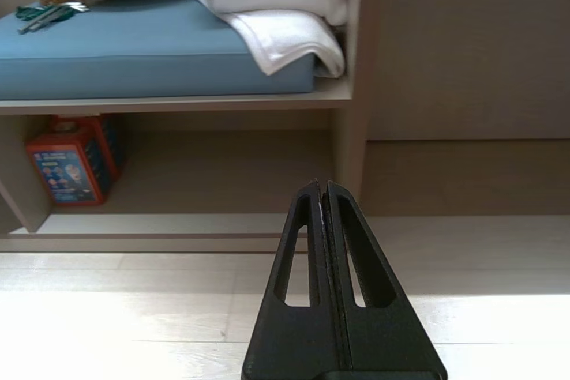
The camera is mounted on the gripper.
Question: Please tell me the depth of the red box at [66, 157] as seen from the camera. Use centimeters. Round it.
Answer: Somewhere near 92 cm.

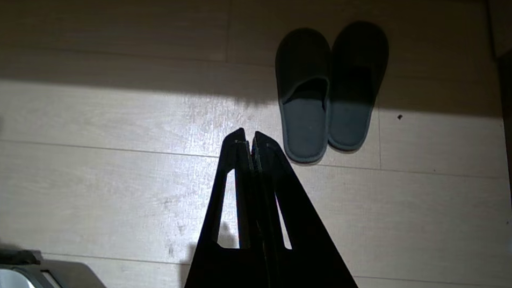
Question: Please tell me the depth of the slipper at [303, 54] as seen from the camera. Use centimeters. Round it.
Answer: Somewhere near 65 cm.

